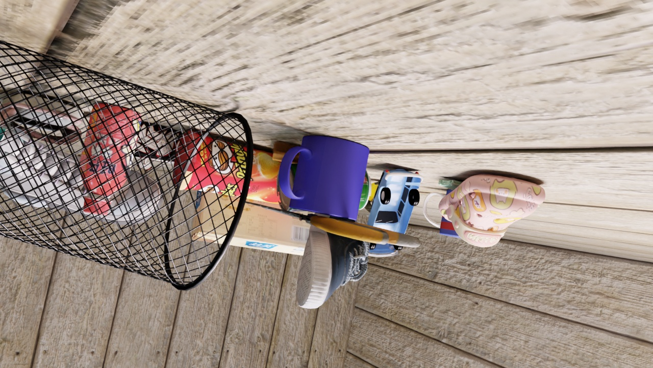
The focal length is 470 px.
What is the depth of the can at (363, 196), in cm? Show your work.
Edges: (278, 187), (371, 198)
Physical size across the view ≈ 13.2 cm
Apparent size = √((371 − 278)² + (198 − 187)²) = 94 px
Depth = focal length × physical size ÷ apparent size = 470 × 13.2 ÷ 94 = 66.0 cm
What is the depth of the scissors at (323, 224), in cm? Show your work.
Edges: (245, 202), (420, 245)
Physical size across the view ≈ 20.6 cm
Apparent size = √((420 − 245)² + (245 − 202)²) = 180 px
Depth = focal length × physical size ÷ apparent size = 470 × 20.6 ÷ 180 = 53.8 cm
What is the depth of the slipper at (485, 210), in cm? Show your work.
Edges: (464, 241), (535, 183)
Physical size across the view ≈ 12.0 cm
Apparent size = √((535 − 464)² + (241 − 183)²) = 92 px
Depth = focal length × physical size ÷ apparent size = 470 × 12.0 ÷ 92 = 61.3 cm
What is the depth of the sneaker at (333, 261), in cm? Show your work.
Edges: (325, 231), (305, 308)
Physical size across the view ≈ 10.6 cm
Apparent size = √((325 − 305)² + (308 − 231)²) = 80 px
Depth = focal length × physical size ÷ apparent size = 470 × 10.6 ÷ 80 = 62.3 cm
